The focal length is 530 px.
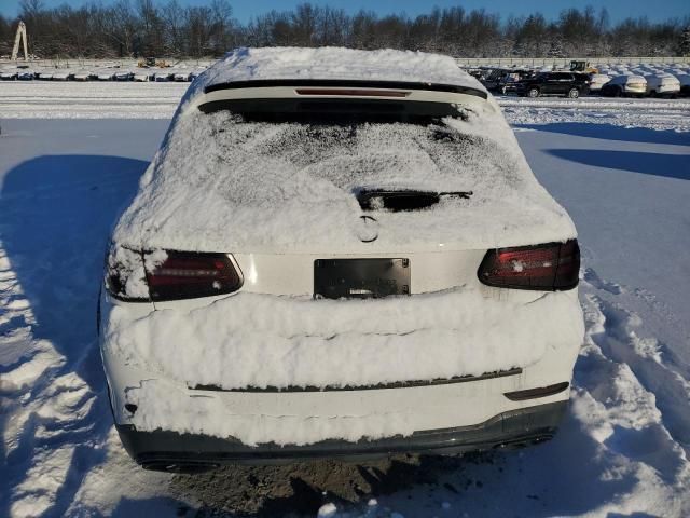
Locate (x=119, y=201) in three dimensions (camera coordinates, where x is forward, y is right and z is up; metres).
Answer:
(6.95, -2.98, 0.76)

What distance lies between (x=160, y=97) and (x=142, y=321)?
85.0 feet

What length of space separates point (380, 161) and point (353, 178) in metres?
0.17

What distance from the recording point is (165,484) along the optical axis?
2400 mm

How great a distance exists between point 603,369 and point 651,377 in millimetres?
274

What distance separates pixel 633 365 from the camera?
132 inches

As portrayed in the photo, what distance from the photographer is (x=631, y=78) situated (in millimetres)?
31438

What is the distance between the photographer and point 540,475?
248 centimetres

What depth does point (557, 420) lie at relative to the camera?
2.16 meters

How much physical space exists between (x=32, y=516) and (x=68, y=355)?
4.71 ft

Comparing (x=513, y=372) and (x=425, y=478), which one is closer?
(x=513, y=372)

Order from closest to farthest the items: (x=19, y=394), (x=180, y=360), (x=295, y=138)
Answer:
(x=180, y=360) → (x=295, y=138) → (x=19, y=394)

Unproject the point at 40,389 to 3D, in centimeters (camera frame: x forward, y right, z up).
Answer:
(306, -177, -75)

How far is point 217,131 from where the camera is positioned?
225cm

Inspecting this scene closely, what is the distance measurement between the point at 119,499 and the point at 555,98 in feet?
102

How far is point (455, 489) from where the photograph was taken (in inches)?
94.3

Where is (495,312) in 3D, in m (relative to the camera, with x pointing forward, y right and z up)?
(1.96, 0.56, -0.20)

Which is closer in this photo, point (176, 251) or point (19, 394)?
point (176, 251)

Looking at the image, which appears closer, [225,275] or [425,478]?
[225,275]

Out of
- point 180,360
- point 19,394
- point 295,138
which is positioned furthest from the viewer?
point 19,394

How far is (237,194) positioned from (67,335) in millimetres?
2447

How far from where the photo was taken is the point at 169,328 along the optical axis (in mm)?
1867

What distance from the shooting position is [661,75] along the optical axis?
3278 centimetres
